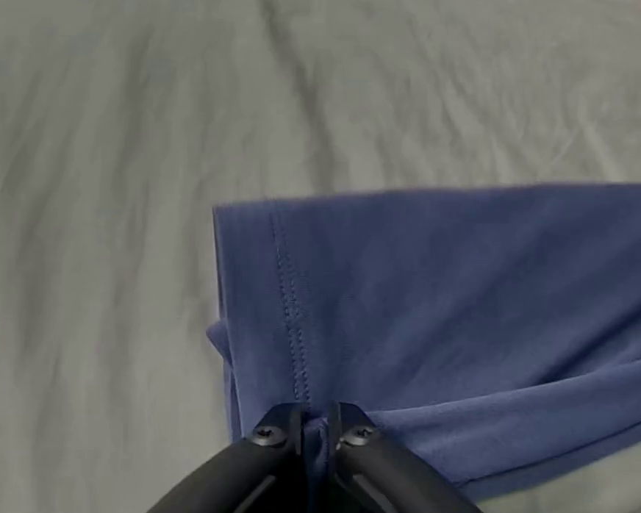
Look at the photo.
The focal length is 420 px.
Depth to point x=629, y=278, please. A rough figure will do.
16 centimeters
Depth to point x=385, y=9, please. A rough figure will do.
24 centimeters
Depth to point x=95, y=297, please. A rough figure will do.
14 centimeters
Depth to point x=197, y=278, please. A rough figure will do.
15 centimeters
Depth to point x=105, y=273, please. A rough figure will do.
15 centimeters
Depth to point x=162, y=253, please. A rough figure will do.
15 centimeters
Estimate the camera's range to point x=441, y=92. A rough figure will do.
21 centimeters
